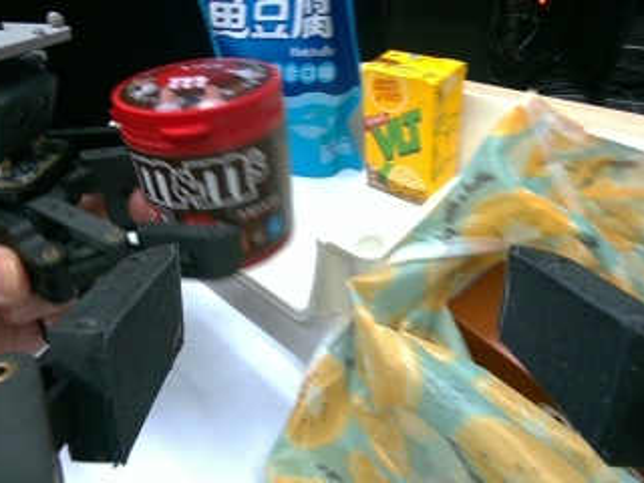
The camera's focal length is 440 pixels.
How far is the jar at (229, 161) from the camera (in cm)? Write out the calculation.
Real size ≈ 6.0 cm
Edge pixels: (135, 168), (286, 157)
Size in pixels = √((286 − 135)² + (168 − 157)²) = 151 px
Distance = focal length × real size / size in pixels = 440 × 6.0 / 151 = 17.5 cm
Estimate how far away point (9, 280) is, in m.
0.161
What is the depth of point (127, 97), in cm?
16.8
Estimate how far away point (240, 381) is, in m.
0.263
